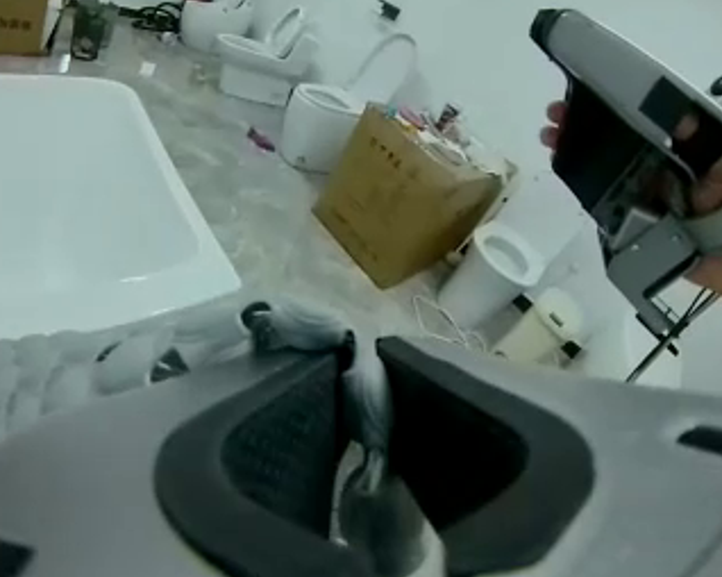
Estimate the distance between the camera and point <278, 244>.
Answer: Around 1.52 m
Depth-wise, which is further back, point <462, 48> or point <309, 26>?
Answer: Point <309, 26>
distance from point <448, 335> to point <357, 210>?
Answer: Around 0.72 m
How far away from the viewer does point <448, 335> sit?
Answer: Around 1.63 m
